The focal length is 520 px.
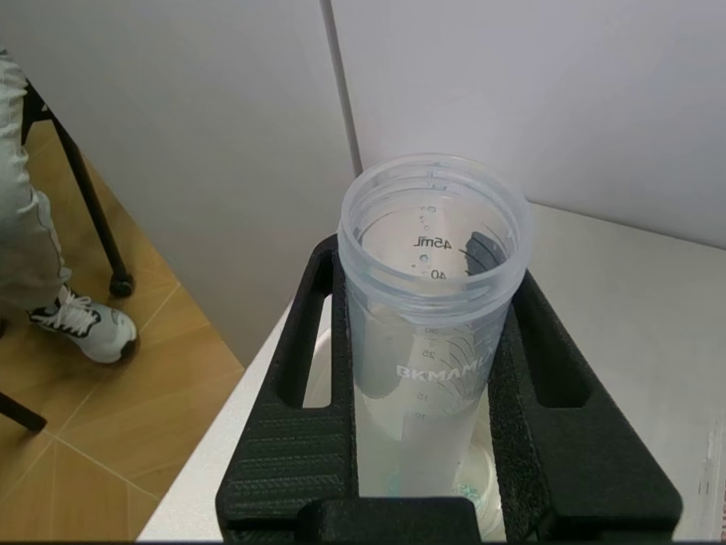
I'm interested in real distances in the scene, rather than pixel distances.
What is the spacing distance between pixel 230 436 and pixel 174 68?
288mm

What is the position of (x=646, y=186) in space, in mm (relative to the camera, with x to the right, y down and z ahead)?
(147, -45, 264)

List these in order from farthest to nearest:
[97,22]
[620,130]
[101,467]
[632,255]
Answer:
1. [101,467]
2. [97,22]
3. [632,255]
4. [620,130]

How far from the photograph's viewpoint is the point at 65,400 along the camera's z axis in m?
1.226

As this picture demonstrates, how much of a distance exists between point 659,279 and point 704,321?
0.101 feet

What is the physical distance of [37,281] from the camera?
1.013 metres

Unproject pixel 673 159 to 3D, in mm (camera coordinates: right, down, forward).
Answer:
(150, -55, 244)

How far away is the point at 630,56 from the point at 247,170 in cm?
32.6

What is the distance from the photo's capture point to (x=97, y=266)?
1.486 meters

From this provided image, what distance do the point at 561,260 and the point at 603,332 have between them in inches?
1.86

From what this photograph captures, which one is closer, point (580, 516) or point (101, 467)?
point (580, 516)

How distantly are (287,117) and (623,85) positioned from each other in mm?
224

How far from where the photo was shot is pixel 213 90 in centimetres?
39.1

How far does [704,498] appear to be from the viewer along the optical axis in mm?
205

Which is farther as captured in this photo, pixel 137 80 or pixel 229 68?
pixel 137 80

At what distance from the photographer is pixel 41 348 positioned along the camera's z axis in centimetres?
133.0

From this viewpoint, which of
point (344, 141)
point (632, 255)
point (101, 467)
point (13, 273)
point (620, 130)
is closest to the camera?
point (620, 130)

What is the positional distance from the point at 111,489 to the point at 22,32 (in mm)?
930

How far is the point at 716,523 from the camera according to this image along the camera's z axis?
19.8cm

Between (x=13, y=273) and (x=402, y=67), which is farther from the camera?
(x=13, y=273)

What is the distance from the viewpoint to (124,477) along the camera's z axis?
1090mm

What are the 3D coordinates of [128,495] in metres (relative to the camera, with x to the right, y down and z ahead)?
(-0.482, 0.459, 1.065)

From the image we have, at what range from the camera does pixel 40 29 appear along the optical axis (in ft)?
1.476
